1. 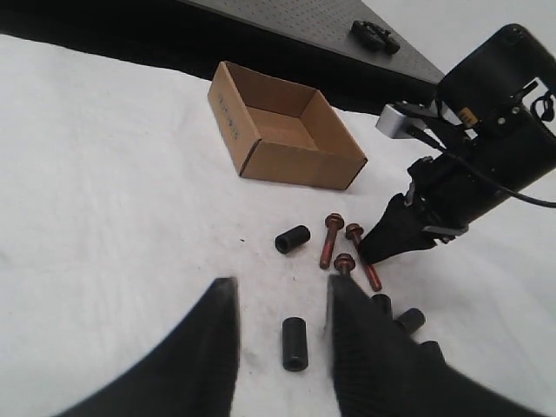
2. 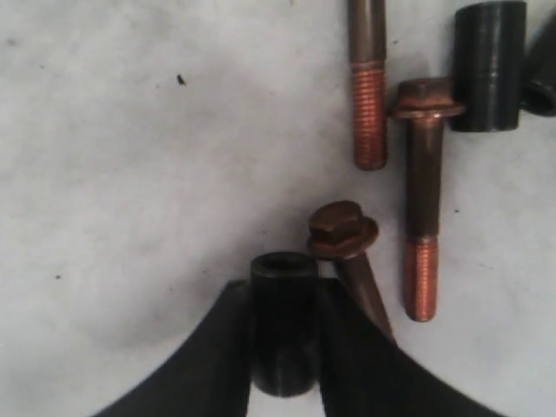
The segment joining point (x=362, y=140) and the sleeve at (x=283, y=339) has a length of 5.6cm.
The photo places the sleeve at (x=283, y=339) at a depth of 10.2cm.
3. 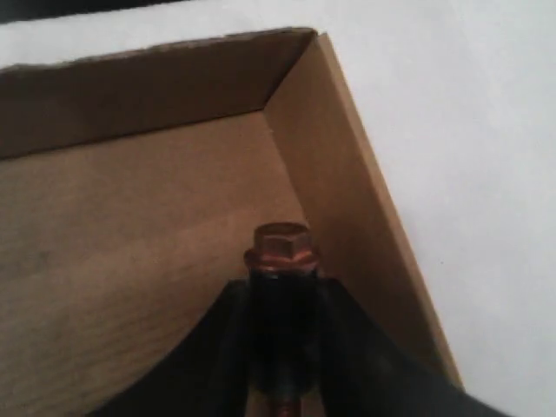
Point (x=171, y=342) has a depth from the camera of 14.3cm.
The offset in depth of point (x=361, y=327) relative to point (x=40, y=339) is -4.4cm.
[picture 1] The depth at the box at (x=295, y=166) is 45.3cm.
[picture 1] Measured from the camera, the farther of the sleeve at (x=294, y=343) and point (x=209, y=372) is the sleeve at (x=294, y=343).
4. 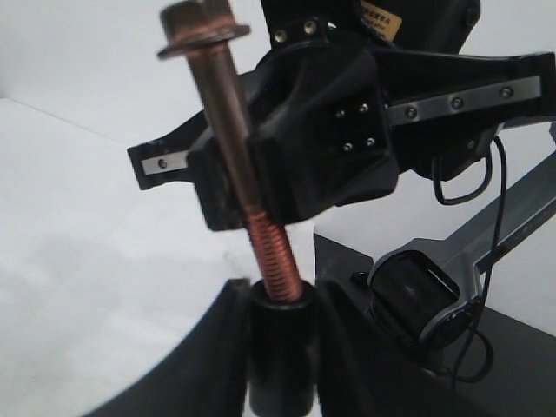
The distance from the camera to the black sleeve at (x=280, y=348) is 10.1cm.
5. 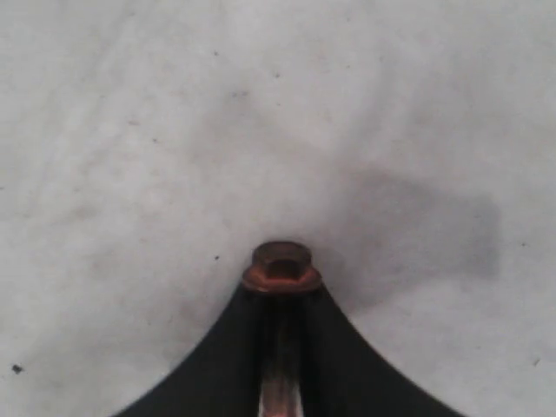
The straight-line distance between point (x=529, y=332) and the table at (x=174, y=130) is 12.0cm.
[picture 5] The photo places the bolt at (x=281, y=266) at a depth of 10.9cm.
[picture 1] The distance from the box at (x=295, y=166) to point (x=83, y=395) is 28.7cm.
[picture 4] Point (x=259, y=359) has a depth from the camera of 10.4cm.
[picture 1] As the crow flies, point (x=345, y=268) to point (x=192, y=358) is 33.1cm.
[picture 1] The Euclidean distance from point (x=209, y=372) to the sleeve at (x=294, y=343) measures 23.6cm.
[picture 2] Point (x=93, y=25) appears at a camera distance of 9.9cm.
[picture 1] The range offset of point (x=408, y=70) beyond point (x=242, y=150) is 41.8cm.
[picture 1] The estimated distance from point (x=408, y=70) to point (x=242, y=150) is 54.7cm.
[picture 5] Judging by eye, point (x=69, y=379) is 11.9cm from the camera.
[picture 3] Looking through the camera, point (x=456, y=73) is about 21.6cm away.
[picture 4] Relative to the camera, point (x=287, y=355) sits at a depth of 10.1cm.
